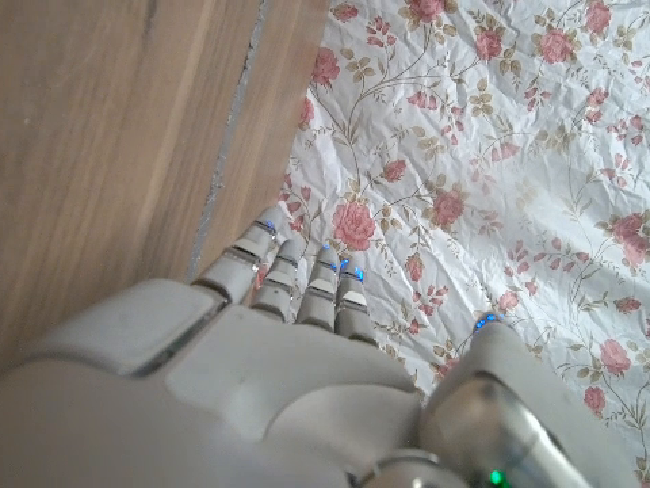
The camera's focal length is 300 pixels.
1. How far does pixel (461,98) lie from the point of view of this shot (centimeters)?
approximately 53.7 centimeters
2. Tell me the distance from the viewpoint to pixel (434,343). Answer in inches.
approximately 20.6 inches
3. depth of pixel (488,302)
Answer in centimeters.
approximately 52.4 centimeters
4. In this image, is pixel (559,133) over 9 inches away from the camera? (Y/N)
Y
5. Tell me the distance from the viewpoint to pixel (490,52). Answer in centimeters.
approximately 52.8 centimeters
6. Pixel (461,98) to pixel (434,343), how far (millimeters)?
approximately 413 millimeters
